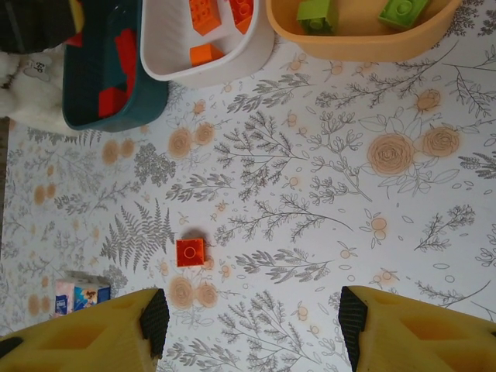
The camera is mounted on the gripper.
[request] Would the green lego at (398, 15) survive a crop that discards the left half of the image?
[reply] yes
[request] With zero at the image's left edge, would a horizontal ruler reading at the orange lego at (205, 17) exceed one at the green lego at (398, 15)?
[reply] no
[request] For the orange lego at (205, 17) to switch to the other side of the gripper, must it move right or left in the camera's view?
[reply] right
